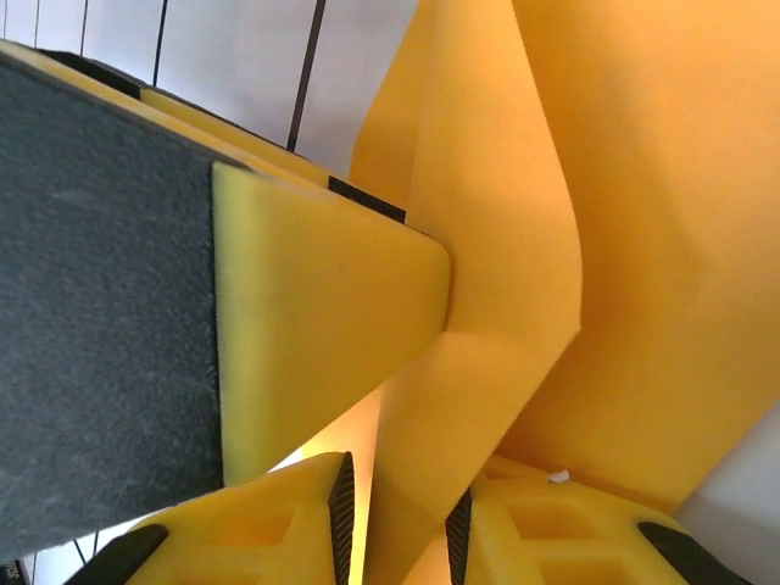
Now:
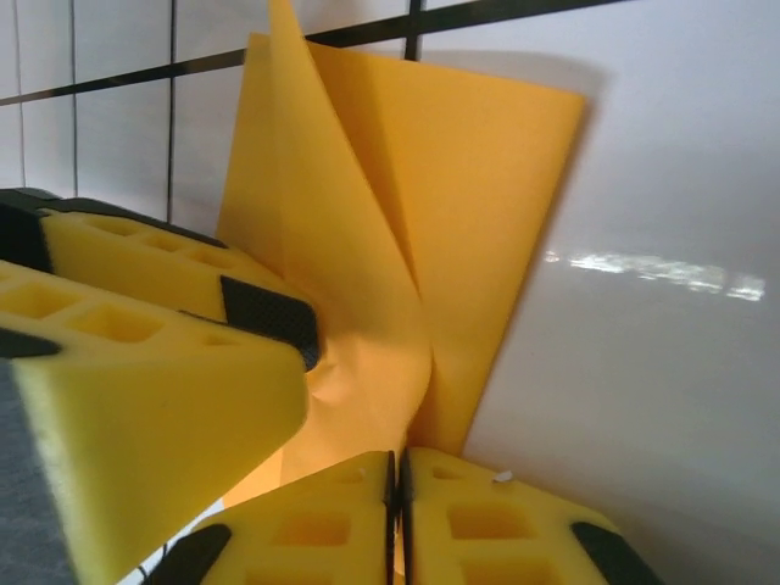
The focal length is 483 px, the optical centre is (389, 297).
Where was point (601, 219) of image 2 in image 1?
out of view
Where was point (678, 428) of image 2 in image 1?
out of view
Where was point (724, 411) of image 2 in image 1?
out of view
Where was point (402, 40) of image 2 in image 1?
out of view
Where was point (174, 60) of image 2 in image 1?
out of view
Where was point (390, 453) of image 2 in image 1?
on the gripper
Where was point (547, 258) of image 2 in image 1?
out of view
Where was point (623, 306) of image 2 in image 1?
out of view
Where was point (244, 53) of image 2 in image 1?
out of view
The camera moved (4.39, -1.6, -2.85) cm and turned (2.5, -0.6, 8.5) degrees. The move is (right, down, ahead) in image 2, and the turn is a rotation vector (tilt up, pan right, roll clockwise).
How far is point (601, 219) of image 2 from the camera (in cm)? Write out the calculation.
In image 1: out of view, so can't triangulate
Estimated depth ≈ 6.9 cm
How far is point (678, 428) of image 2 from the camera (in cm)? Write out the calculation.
In image 1: out of view, so can't triangulate
Estimated depth ≈ 6.4 cm
